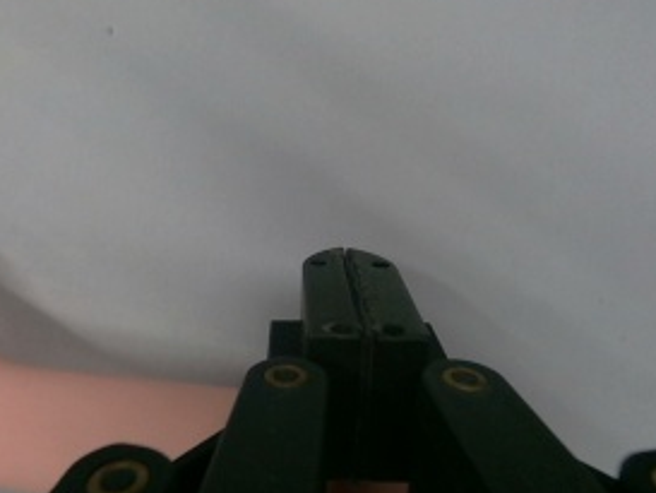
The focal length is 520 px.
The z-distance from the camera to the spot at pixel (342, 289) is 0.087 m.
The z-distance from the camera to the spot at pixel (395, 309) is 0.082 m.
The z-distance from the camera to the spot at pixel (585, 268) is 0.131 m.
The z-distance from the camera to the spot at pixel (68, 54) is 0.121 m.
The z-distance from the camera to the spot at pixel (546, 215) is 0.132 m.
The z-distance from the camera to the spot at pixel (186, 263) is 0.115 m.
